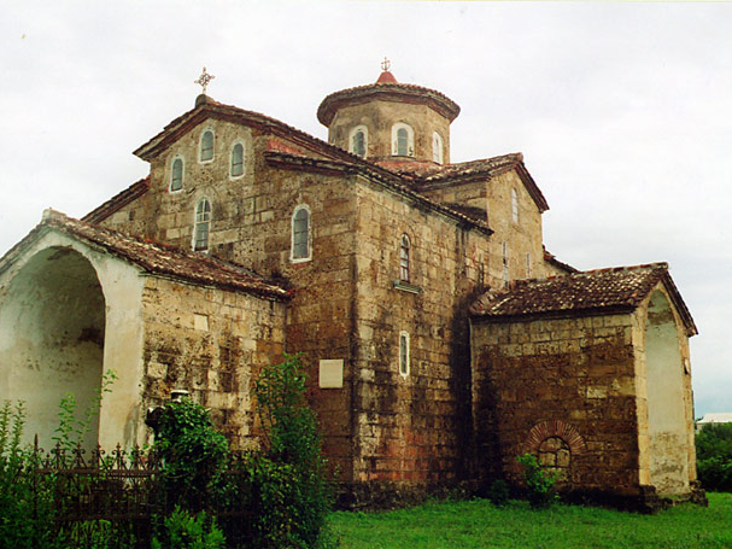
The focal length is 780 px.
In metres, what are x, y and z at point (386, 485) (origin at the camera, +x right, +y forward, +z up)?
(0.41, 15.85, -4.26)

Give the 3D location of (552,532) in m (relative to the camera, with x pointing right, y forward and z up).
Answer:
(3.23, 13.60, -4.46)

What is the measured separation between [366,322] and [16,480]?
868 centimetres

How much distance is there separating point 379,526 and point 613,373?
6635 mm

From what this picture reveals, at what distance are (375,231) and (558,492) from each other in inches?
275

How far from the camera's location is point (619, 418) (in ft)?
55.6

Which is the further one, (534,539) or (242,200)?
(242,200)

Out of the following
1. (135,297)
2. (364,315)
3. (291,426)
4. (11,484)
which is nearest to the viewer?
(11,484)

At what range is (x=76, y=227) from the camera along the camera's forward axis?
14.6 m

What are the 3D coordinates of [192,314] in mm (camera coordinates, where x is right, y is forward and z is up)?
(-3210, 14442, -735)

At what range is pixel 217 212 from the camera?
18.5 meters

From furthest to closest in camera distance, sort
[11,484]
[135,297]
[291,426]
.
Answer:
[135,297]
[291,426]
[11,484]

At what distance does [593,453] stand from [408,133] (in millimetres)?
11614

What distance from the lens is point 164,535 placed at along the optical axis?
912 cm

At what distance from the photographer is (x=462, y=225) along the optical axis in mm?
19995

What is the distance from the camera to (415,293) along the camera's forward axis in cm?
1779

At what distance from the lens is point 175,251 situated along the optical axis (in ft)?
52.9

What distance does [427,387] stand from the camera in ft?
58.0

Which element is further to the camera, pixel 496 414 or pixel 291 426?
pixel 496 414

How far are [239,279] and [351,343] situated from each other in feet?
8.61

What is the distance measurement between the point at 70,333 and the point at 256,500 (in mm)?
8297

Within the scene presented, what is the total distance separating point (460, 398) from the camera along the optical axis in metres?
18.8

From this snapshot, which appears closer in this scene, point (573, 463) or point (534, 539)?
point (534, 539)
